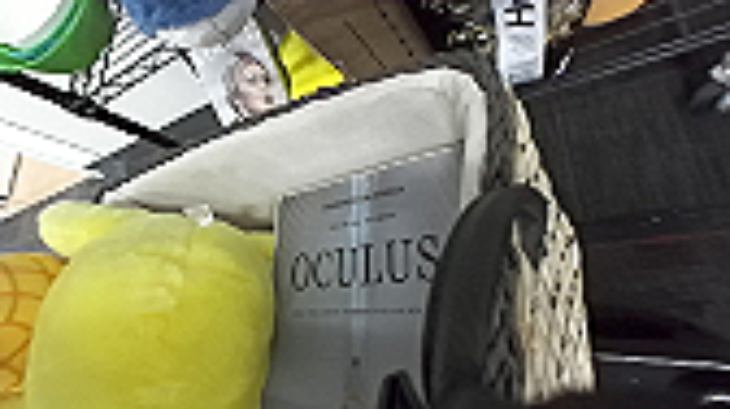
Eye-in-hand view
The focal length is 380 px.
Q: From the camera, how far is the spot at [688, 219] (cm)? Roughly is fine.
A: 63 cm from the camera.
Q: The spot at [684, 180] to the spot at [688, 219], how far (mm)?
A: Somewhere around 69 mm.
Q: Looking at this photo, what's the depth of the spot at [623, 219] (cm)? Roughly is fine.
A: It's about 68 cm away.
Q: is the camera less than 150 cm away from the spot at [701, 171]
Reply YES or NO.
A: YES
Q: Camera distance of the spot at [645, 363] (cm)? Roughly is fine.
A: I'd estimate 61 cm.
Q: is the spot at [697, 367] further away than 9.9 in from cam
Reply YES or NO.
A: YES
